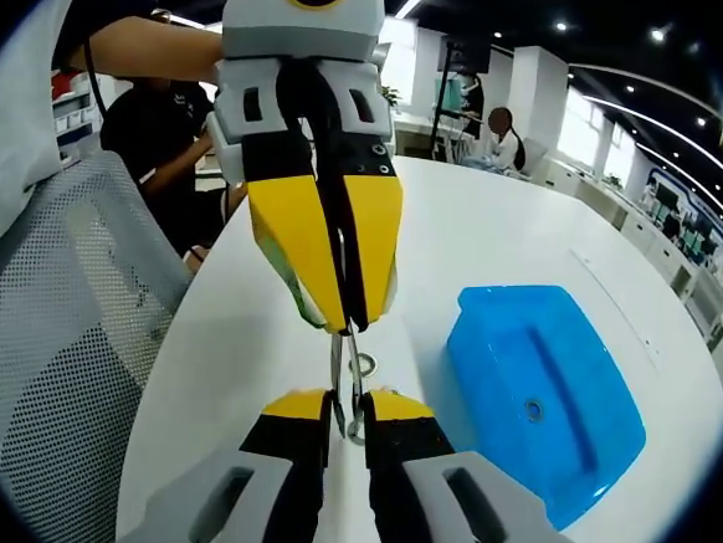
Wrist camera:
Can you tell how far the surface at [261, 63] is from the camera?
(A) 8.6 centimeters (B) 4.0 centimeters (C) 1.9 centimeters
(A) 8.6 centimeters
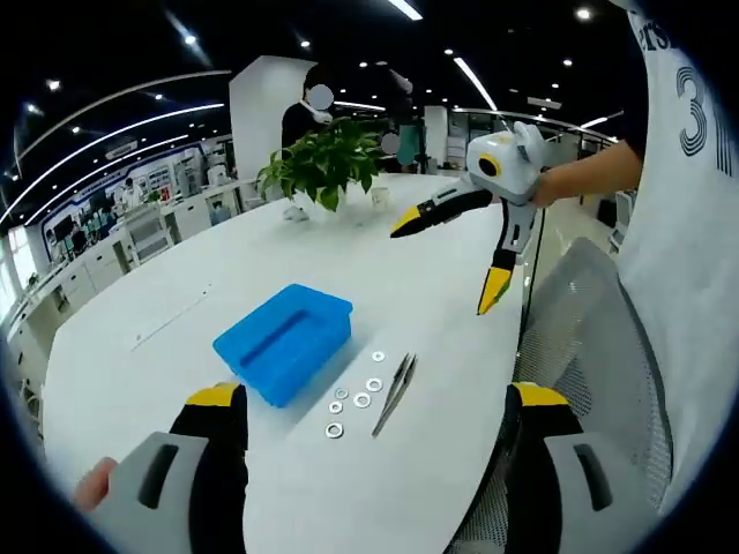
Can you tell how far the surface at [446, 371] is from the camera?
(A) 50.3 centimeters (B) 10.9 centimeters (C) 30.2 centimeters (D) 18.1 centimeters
(C) 30.2 centimeters
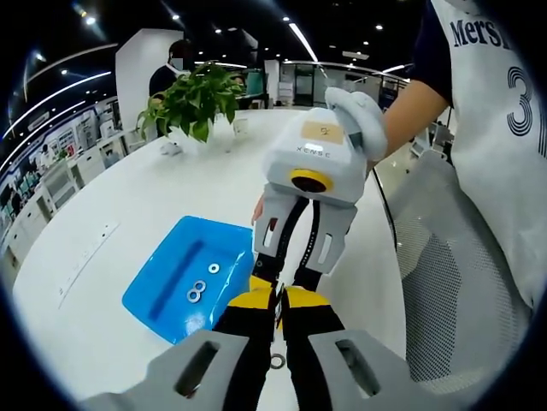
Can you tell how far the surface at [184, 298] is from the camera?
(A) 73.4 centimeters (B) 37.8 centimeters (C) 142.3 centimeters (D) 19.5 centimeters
(D) 19.5 centimeters
